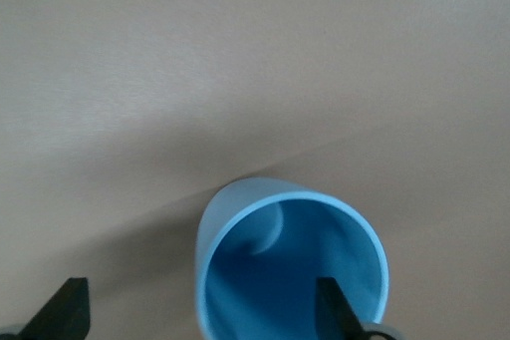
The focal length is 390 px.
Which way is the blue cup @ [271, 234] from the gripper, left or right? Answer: right
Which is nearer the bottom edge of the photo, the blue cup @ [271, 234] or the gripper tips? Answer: the gripper tips
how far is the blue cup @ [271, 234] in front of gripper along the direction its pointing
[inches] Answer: 4.0 in
